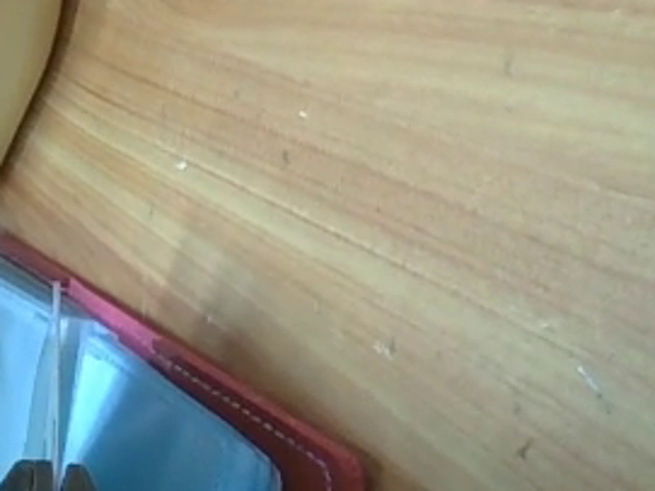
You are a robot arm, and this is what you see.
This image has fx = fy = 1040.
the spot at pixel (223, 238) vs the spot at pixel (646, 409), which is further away spot at pixel (223, 238)
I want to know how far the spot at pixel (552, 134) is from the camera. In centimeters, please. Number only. 13.2
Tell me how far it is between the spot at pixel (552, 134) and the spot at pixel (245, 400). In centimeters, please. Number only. 6.2
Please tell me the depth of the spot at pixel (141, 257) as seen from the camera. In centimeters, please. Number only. 20.3
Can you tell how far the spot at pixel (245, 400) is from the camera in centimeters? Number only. 16.4
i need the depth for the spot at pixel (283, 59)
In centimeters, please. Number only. 17.4
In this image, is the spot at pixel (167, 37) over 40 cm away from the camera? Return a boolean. False
